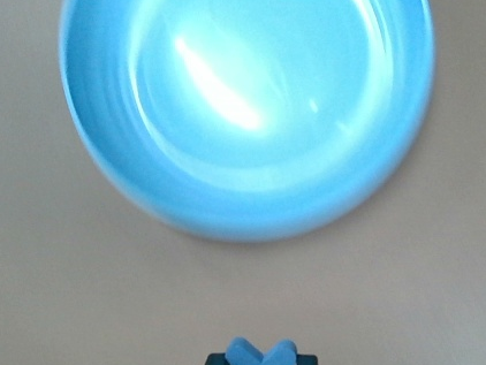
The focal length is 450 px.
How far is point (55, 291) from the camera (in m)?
0.26
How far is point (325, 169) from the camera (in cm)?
24.6
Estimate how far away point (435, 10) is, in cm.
25.5
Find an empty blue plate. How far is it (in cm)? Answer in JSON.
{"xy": [251, 85], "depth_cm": 25.1}
